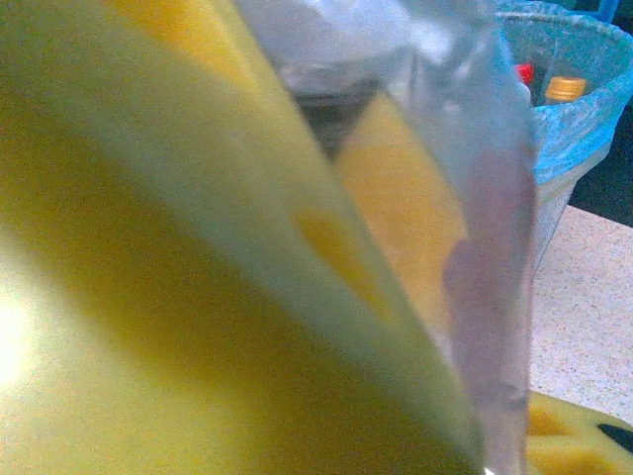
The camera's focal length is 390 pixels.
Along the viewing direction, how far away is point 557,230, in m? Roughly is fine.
It's about 0.56 metres away.
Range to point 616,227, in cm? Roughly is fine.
It's about 55 centimetres away.
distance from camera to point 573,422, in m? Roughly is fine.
0.06 metres, roughly.
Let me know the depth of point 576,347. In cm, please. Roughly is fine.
Roughly 43 centimetres from the viewpoint.
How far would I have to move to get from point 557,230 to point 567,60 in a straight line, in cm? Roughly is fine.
Estimated: 26 centimetres.
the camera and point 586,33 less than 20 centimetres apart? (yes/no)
No.
